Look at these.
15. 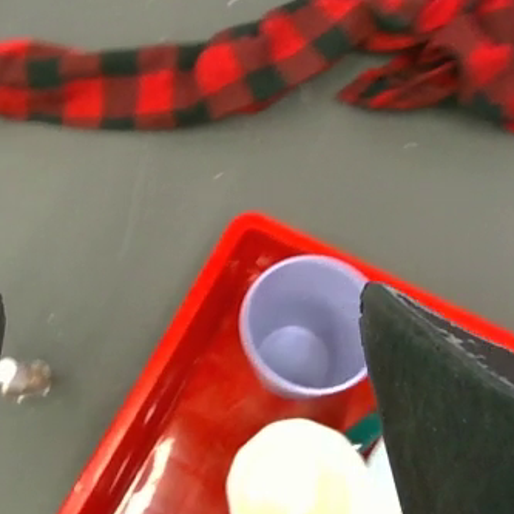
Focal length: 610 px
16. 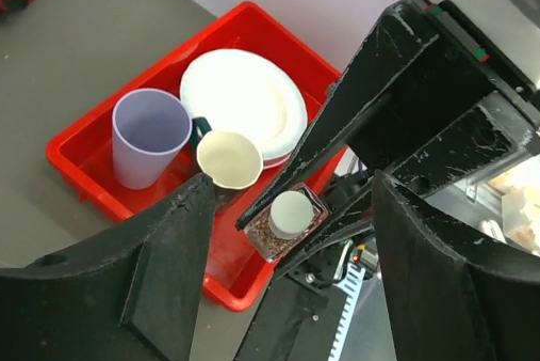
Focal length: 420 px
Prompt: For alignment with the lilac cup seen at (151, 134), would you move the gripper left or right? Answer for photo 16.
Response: left

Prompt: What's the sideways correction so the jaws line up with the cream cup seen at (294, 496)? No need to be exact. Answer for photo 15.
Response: 6 cm to the right

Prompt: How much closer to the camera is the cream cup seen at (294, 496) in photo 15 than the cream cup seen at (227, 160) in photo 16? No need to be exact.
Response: 16 cm

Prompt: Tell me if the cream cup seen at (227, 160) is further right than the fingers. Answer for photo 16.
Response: no

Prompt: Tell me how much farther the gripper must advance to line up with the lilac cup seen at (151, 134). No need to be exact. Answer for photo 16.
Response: approximately 25 cm

